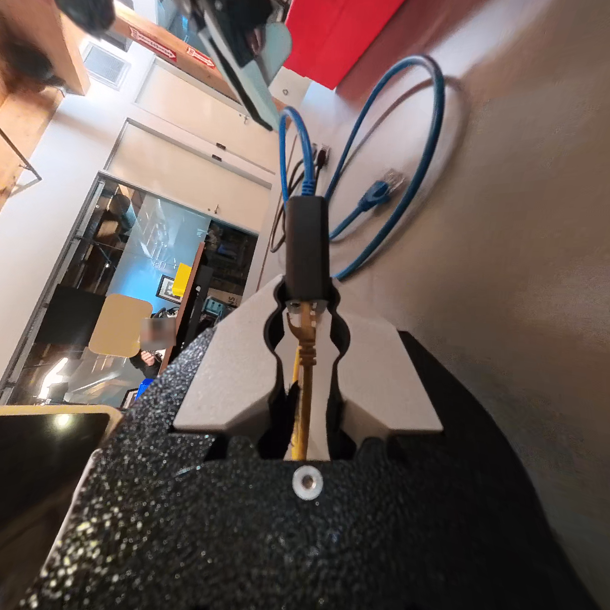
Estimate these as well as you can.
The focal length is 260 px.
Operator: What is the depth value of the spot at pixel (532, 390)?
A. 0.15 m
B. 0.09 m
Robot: B
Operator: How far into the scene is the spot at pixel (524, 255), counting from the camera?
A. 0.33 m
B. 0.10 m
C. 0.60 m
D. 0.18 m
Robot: B
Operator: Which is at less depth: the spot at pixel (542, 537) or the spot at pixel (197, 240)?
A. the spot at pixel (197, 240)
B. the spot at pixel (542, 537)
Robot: B
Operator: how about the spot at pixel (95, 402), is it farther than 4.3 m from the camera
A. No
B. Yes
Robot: A
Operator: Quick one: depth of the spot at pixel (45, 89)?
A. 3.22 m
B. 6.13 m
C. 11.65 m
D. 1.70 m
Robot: A
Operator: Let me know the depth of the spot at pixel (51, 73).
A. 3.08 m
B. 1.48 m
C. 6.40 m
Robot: A
